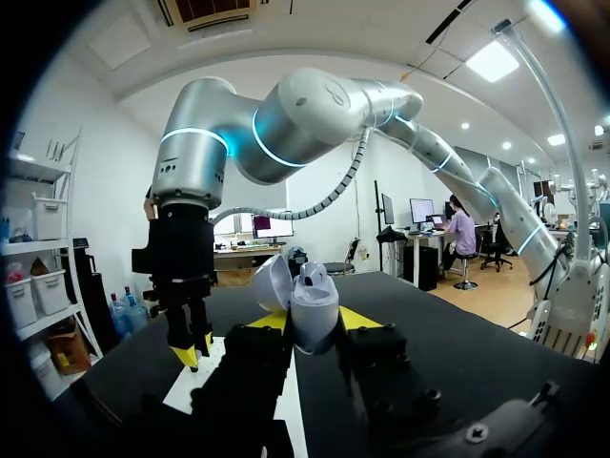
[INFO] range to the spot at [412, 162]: 304.5 cm
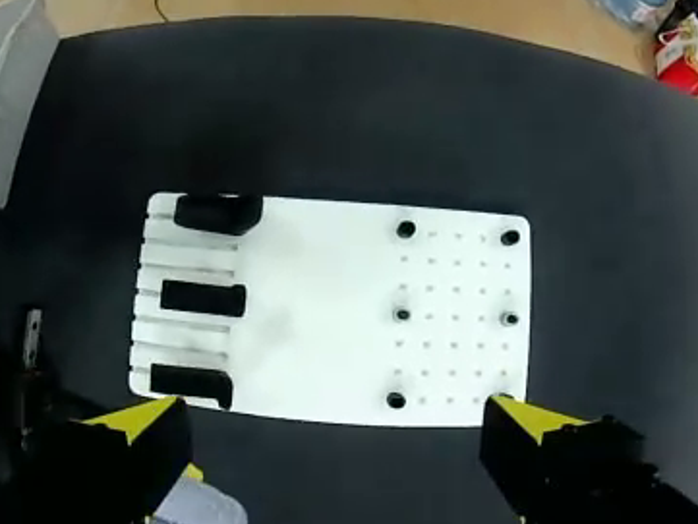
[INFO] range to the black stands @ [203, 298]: 26.1 cm
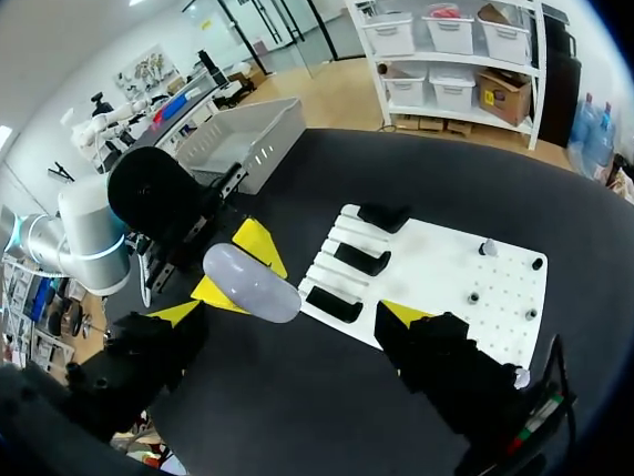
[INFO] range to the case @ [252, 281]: 10.2 cm
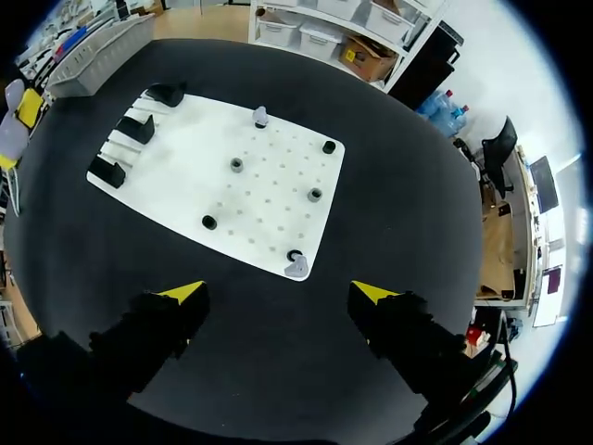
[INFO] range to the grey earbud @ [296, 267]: 14.0 cm
